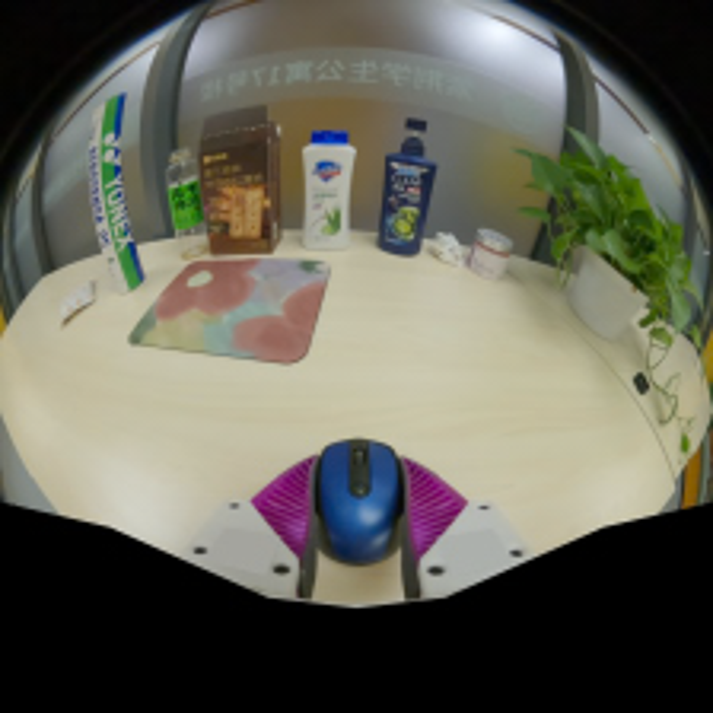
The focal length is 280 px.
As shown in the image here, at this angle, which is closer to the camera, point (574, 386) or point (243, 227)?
point (574, 386)

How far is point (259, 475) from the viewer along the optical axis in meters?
0.189

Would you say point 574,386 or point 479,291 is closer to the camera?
point 574,386

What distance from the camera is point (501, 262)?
401mm

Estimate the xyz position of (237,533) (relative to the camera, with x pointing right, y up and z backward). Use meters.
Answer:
(-0.041, -0.060, -0.074)

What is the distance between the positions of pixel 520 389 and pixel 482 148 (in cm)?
52.3

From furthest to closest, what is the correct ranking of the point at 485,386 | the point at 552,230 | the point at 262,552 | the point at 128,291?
the point at 552,230
the point at 128,291
the point at 485,386
the point at 262,552

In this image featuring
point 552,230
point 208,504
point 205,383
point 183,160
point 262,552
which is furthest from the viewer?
point 552,230

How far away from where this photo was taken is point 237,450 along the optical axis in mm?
202

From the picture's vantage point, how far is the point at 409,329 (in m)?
0.317

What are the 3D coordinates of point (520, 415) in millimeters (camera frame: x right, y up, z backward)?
(166, -61, -243)

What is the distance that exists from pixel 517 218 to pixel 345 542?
728mm

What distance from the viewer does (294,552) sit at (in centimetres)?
6.9

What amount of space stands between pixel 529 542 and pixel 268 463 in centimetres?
22.7

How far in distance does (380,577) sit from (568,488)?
7.63 inches

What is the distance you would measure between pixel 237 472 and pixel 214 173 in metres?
0.407

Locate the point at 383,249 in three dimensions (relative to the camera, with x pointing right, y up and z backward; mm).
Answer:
(45, 179, -448)

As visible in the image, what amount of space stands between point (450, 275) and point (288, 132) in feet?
1.480

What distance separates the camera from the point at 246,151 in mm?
293

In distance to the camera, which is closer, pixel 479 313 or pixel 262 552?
pixel 262 552

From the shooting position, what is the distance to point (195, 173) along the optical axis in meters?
0.326

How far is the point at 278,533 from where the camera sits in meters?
0.079

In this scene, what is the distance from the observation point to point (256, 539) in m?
0.072
